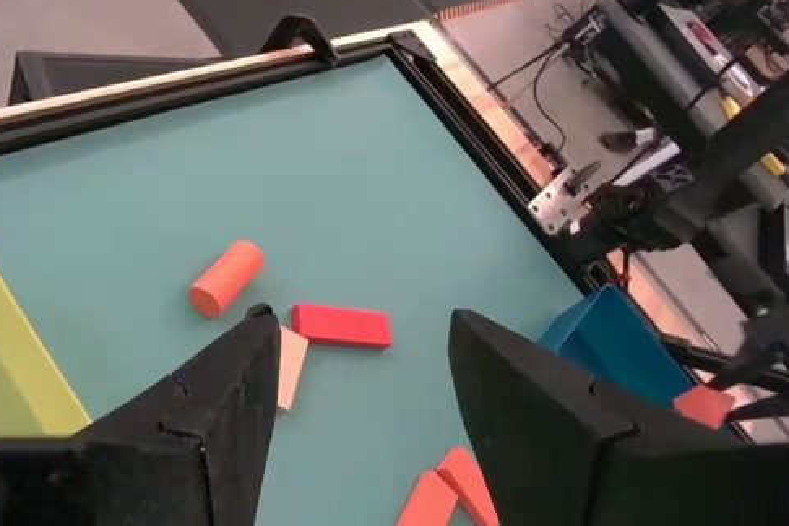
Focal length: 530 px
**Question:** To put the salmon cylinder at (x=228, y=276) dead centre, is aiming the camera a bit more to the right the correct fix?
**Answer:** no

**Question:** Poking the salmon cylinder at (x=228, y=276) so it moves away from the image's vertical centre line: left or right side?
**Answer:** right

